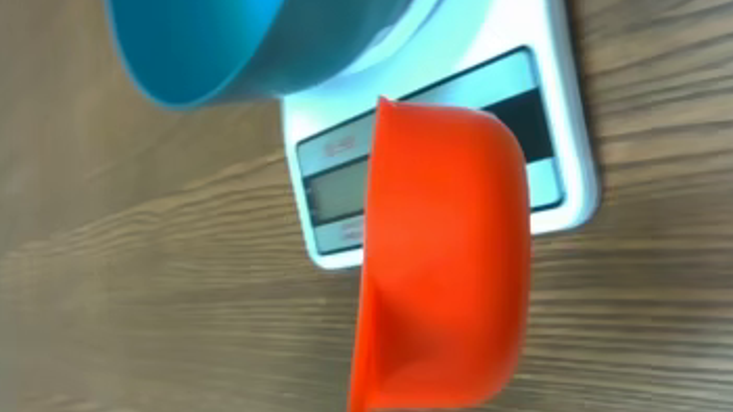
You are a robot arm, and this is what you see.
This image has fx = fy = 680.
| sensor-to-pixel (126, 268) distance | 548 millimetres |
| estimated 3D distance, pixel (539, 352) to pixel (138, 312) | 369 millimetres |
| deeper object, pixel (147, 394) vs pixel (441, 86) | pixel (147, 394) |
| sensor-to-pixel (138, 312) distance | 526 millimetres |
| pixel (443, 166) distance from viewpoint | 110 millimetres |
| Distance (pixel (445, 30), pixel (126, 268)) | 388 millimetres |
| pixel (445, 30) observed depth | 253 millimetres |
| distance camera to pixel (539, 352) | 248 millimetres |
